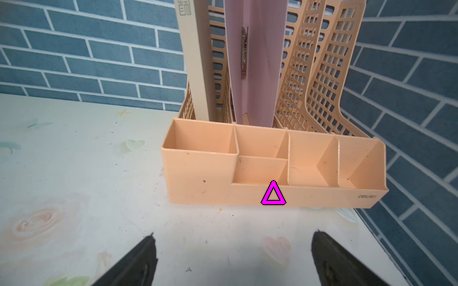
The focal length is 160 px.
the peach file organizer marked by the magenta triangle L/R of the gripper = right
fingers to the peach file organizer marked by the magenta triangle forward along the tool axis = 11 cm
